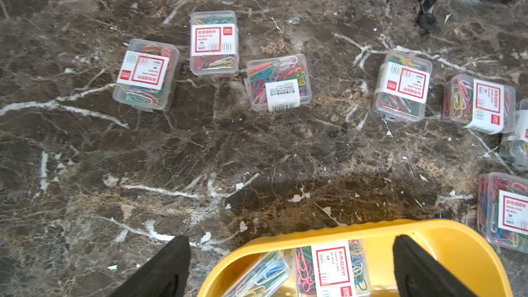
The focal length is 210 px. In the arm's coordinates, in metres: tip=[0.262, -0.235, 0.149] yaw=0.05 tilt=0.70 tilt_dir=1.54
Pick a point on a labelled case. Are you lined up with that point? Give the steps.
Labelled case: pixel (331, 270)
Spot straight below the gripper: (280, 207)
Offset right in the picture ≈ 0.048 m
Offset up in the picture ≈ -0.048 m
Picture right, in the arm's axes = (cos(yaw), sin(yaw)) = (cos(0.05), sin(0.05)) = (0.999, 0.050)
Picture up, in the arm's axes = (-sin(yaw), cos(yaw)) = (-0.050, 0.999)
Move = offset right * picture right + offset up * picture up = 0.048 * (0.999, 0.050) + (-0.048) * (-0.050, 0.999) = (0.050, -0.046) m
Target = tip + move = (0.262, -0.235) + (0.050, -0.046) = (0.312, -0.281) m
Length of the move = sqrt(0.050^2 + (-0.046)^2) = 0.068 m
Lined up (within 0.02 m)? 0.068 >= 0.02, so no
